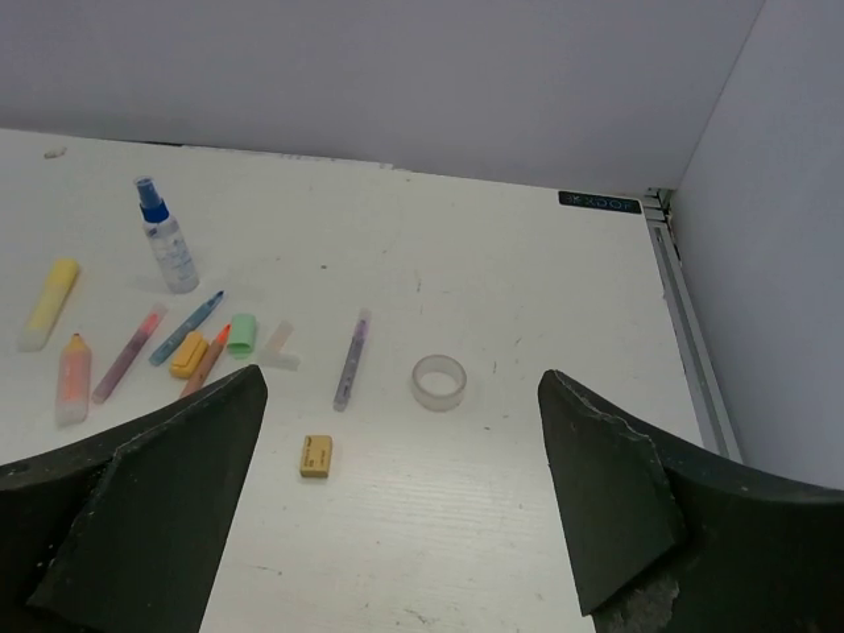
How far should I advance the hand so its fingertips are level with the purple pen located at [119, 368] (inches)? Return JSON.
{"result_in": 7.3}
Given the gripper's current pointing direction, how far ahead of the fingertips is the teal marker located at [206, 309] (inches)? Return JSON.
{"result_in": 10.4}
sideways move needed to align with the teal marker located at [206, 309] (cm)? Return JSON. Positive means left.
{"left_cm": 21.7}
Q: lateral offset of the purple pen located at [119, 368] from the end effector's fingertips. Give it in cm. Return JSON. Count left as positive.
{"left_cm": 27.6}
